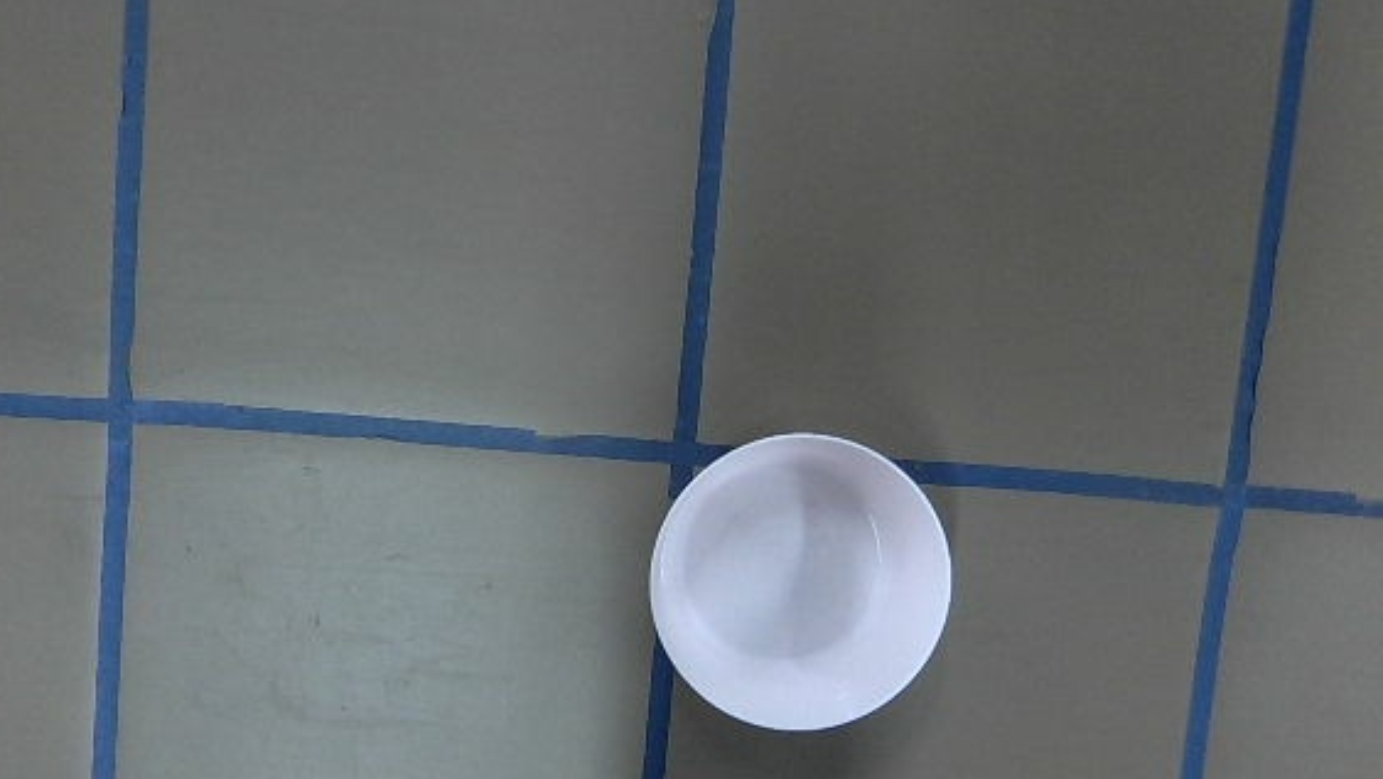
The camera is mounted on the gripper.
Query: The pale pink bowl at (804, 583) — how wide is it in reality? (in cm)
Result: 12.1 cm
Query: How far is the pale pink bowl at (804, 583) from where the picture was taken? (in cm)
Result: 49.9 cm
